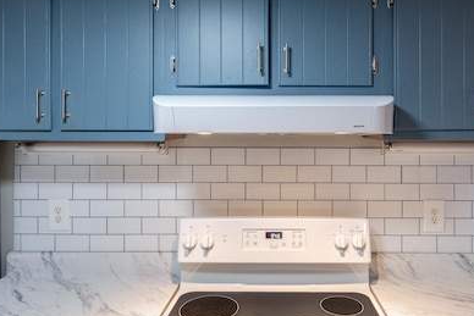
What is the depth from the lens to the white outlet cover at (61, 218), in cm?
174.1
